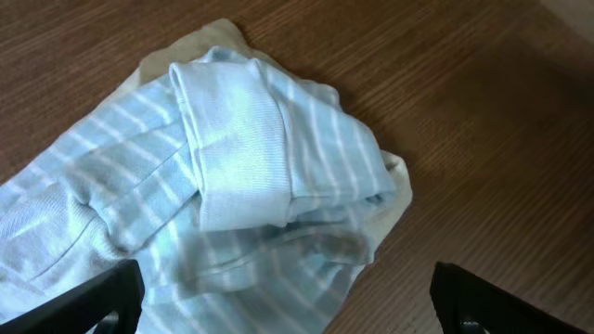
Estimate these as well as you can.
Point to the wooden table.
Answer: [483, 111]
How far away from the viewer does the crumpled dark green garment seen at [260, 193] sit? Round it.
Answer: crumpled dark green garment not found
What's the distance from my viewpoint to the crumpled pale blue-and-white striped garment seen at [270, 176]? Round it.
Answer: 12 cm
